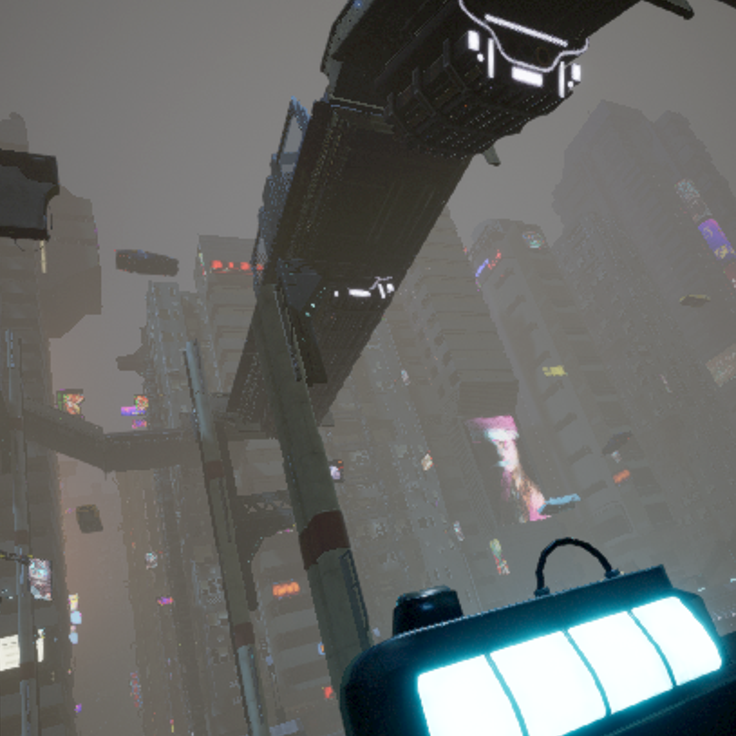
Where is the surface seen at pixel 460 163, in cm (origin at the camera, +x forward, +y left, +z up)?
(2019, -315, 659)

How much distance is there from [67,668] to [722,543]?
240 feet

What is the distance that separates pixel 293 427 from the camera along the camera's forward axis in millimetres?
17400

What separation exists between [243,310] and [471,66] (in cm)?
5651

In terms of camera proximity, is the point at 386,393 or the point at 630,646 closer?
the point at 630,646

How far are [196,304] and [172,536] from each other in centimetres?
2766

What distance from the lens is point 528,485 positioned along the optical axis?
7236 centimetres

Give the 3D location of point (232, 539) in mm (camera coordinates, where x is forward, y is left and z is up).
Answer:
(30063, 7077, -9173)

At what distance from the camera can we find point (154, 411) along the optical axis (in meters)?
60.2

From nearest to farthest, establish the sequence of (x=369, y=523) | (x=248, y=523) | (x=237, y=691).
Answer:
(x=248, y=523) → (x=237, y=691) → (x=369, y=523)

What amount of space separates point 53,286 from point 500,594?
60.5m

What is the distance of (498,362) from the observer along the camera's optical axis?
75.2m

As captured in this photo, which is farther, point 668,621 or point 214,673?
point 214,673

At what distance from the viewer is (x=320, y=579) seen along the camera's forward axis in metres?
15.9

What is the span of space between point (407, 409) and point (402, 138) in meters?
55.9

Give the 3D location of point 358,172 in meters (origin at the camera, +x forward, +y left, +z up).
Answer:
(19.49, 0.19, 6.00)

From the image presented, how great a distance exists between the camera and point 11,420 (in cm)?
4519

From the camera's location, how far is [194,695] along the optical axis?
4642 cm

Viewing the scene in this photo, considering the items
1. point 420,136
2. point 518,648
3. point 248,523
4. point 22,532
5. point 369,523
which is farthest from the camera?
point 369,523

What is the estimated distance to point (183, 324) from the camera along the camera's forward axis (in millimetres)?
65521

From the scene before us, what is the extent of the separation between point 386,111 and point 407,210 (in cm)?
478

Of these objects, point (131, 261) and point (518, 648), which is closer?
point (518, 648)

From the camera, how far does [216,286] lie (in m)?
68.5
